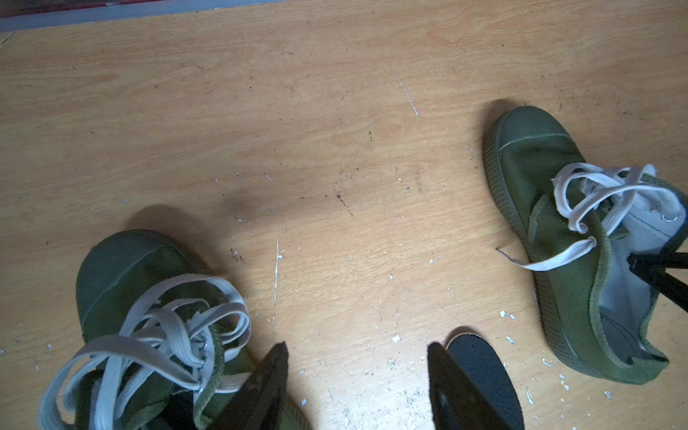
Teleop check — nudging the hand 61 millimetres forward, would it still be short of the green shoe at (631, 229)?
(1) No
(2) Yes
2
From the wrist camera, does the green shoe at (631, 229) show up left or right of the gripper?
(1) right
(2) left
1
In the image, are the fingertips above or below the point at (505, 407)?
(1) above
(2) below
1
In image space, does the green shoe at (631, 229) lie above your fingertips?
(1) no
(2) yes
2
